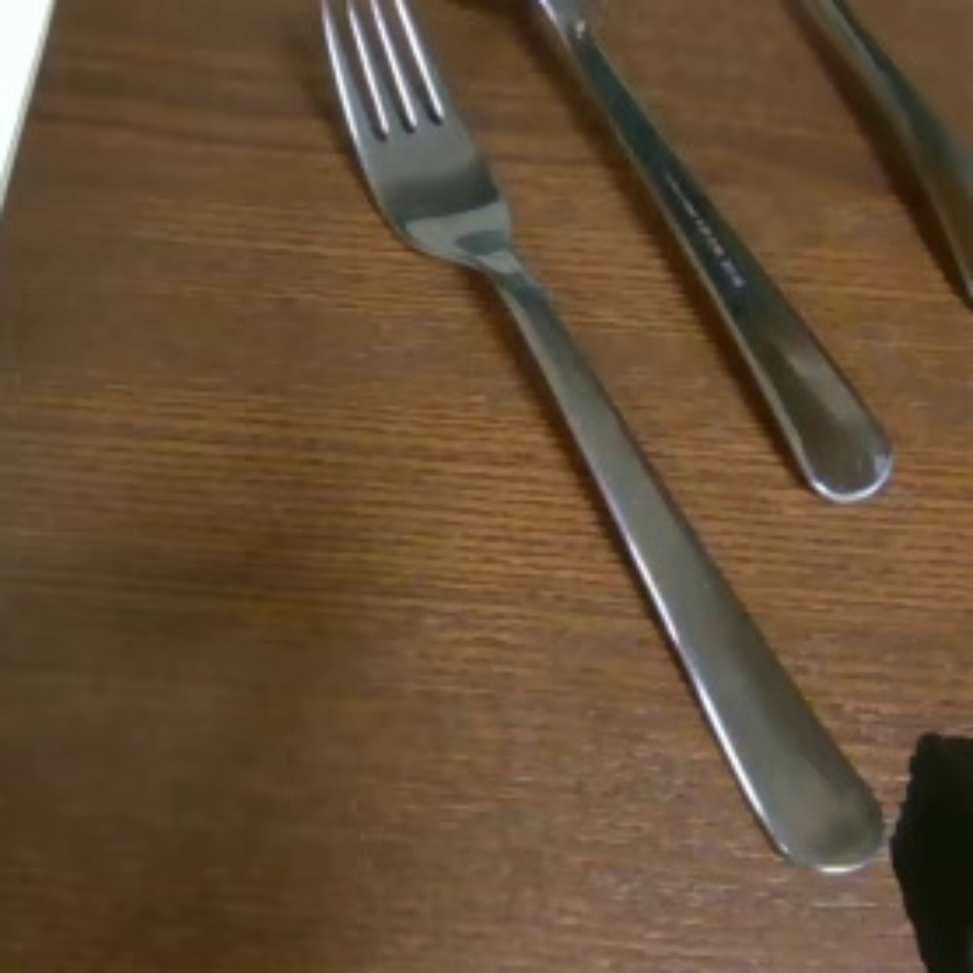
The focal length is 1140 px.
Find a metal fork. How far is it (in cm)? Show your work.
Pixel: (421, 166)
Edge pixels: (334, 3), (841, 871)
Span in pixels = sqrt((841 - 334)**2 + (871 - 3)**2) = 1005 px
True span ~ 21.0 cm
Distance = focal length * true span / span in pixels = 1140 * 21.0 / 1005 = 23.8 cm
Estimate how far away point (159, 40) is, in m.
0.267
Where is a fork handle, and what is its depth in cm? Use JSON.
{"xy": [803, 785], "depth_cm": 18.7}
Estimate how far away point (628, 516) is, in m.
0.209
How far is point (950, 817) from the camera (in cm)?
8.7
